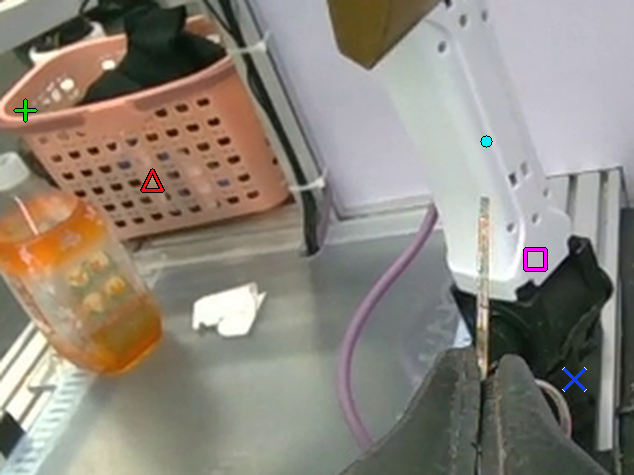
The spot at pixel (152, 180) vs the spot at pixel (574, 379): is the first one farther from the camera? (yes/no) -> yes
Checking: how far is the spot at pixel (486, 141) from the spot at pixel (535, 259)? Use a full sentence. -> From the spot at pixel (486, 141) to the spot at pixel (535, 259) it is 8.3 centimetres.
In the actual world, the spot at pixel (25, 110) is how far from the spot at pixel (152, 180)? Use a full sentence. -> From the spot at pixel (25, 110) to the spot at pixel (152, 180) it is 16.6 centimetres.
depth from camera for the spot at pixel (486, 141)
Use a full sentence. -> The distance from the camera to the spot at pixel (486, 141) is 48.1 centimetres.
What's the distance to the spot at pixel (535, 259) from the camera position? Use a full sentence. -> The camera sees the spot at pixel (535, 259) at a depth of 52.1 centimetres.
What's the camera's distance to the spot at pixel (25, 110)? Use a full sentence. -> Measured from the camera, the spot at pixel (25, 110) is 105.5 centimetres away.
